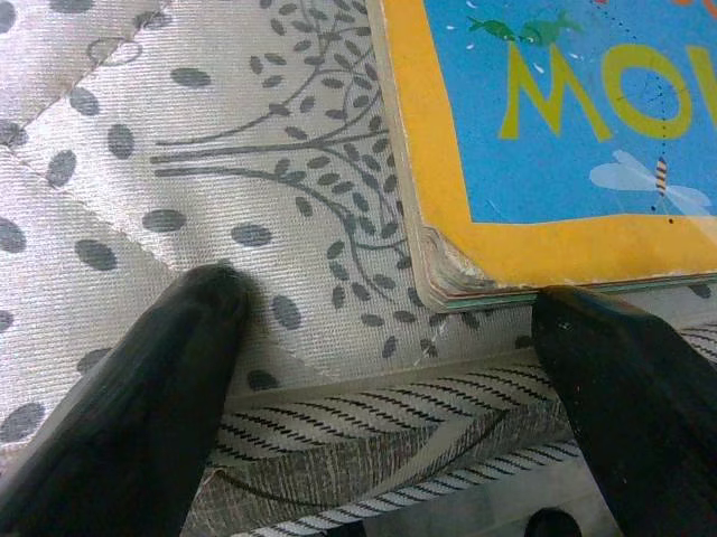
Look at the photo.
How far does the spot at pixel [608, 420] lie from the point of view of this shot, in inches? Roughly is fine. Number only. 3
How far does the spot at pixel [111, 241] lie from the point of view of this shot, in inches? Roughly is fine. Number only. 4
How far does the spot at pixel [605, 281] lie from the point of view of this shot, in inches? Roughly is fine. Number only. 4
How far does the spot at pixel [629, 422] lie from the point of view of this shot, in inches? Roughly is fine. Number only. 3
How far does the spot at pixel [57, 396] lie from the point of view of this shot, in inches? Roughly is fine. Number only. 3
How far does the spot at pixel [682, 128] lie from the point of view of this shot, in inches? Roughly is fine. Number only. 5
